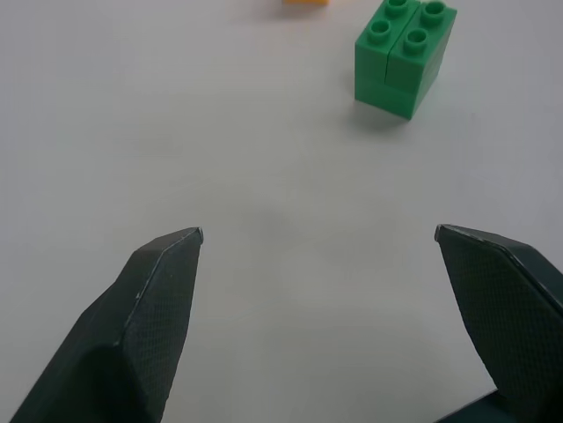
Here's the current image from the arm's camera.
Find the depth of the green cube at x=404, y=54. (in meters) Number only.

0.140

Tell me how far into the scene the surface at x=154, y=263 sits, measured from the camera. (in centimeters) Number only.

6.9

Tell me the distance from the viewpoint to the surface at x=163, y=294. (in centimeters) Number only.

7.0

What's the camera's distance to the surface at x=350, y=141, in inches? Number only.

6.4

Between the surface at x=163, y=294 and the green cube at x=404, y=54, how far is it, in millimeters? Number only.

130

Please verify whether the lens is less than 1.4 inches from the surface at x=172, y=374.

no

